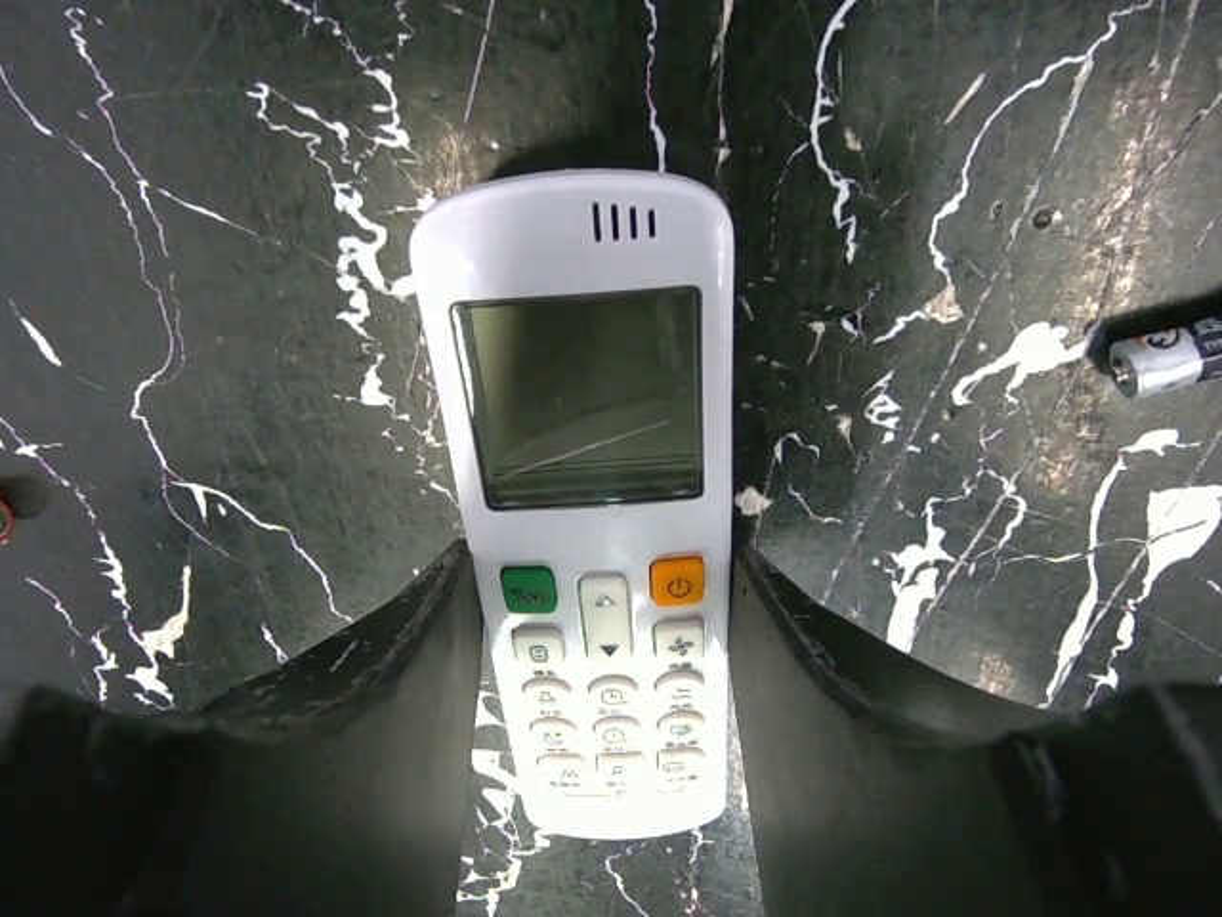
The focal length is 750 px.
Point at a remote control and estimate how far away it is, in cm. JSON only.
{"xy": [575, 291], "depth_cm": 10.8}
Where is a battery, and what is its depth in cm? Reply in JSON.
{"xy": [1177, 358], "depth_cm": 11.5}
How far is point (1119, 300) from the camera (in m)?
0.120
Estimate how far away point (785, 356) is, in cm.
13.1
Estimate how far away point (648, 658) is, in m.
0.141
